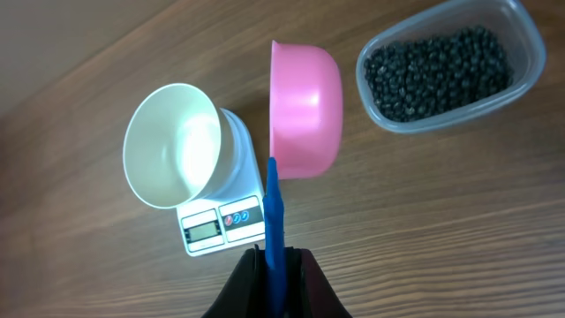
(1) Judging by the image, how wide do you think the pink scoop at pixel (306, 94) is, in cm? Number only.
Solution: 3
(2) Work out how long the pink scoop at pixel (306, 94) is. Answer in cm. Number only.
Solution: 6
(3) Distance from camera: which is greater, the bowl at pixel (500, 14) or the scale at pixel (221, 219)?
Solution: scale
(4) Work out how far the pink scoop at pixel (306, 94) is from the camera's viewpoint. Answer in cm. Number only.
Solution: 12
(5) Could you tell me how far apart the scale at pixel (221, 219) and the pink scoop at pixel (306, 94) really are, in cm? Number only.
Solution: 34
